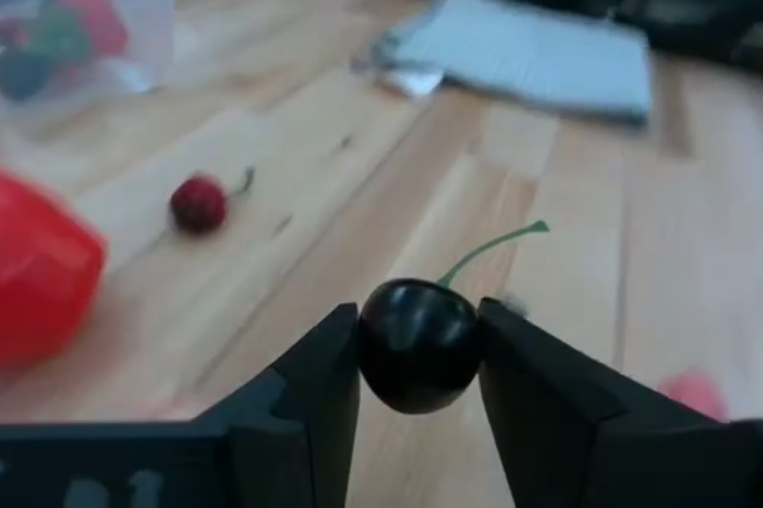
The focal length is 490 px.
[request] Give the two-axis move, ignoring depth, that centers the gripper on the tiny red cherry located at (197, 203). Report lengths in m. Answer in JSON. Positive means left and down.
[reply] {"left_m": 0.078, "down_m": -0.003}
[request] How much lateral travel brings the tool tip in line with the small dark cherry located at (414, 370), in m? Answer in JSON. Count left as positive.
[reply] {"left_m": 0.002}
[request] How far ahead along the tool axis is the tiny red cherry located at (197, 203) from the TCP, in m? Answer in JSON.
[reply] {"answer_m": 0.090}
